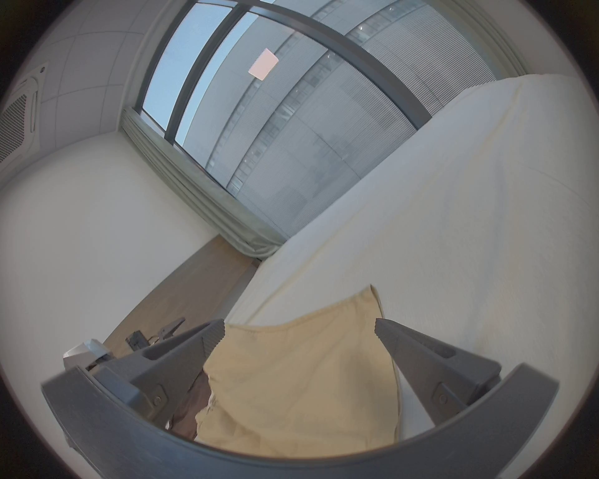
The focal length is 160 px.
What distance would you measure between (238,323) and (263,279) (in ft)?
0.997

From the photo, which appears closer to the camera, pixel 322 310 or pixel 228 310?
pixel 322 310

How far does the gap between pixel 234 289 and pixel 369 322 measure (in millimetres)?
1129

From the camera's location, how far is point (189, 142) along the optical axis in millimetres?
1177

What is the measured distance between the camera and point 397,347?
66mm

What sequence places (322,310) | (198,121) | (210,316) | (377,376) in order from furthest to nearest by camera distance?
(198,121), (210,316), (322,310), (377,376)

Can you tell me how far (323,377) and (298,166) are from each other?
114.3 centimetres

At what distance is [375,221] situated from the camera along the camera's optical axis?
37.8cm

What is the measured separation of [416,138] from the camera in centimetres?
54.5

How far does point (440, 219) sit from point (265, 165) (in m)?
1.167

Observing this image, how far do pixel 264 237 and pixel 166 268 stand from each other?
766mm

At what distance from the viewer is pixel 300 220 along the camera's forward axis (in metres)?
1.273

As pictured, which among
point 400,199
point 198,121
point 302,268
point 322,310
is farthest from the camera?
point 198,121

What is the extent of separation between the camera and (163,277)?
0.879 meters

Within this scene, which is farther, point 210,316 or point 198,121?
point 198,121

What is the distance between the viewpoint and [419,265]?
0.187m

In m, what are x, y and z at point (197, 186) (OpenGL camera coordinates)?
(-0.830, 0.443, -1.154)

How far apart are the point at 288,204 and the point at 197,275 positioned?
33.48 inches

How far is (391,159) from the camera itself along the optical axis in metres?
0.659

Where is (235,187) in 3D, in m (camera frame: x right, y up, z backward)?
(-0.541, 0.444, -1.284)

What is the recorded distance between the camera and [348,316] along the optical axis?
230 mm

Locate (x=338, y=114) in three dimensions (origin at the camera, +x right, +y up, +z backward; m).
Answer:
(0.246, 0.791, -0.843)

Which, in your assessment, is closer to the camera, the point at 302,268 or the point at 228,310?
the point at 302,268
